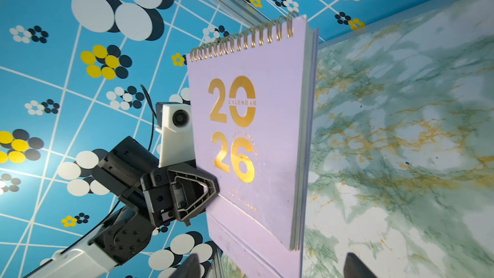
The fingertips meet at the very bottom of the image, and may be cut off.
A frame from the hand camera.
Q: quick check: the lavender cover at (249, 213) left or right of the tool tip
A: left
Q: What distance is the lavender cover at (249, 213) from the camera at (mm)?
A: 171 millimetres
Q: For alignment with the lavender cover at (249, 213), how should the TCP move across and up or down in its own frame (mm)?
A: 16 millimetres left, then 32 millimetres down
